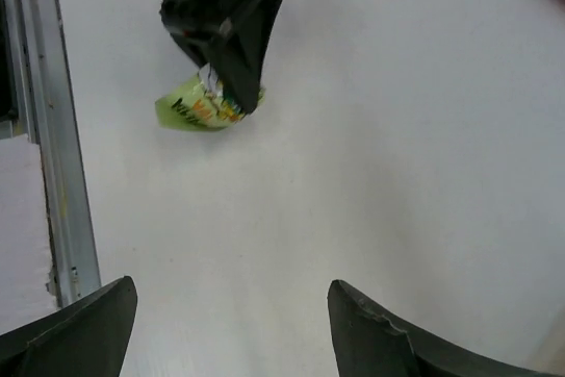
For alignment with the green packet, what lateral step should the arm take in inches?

Left by 1.5 in.

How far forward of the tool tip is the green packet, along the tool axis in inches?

Around 8.3 in.

